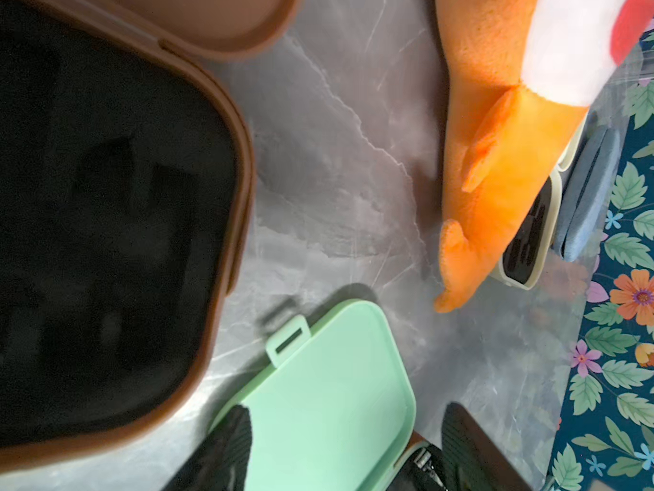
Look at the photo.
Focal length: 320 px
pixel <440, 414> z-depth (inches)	10.2
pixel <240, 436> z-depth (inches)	3.4
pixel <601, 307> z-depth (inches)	21.9
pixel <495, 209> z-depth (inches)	6.4
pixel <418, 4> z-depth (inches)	6.3
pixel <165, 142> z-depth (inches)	3.8
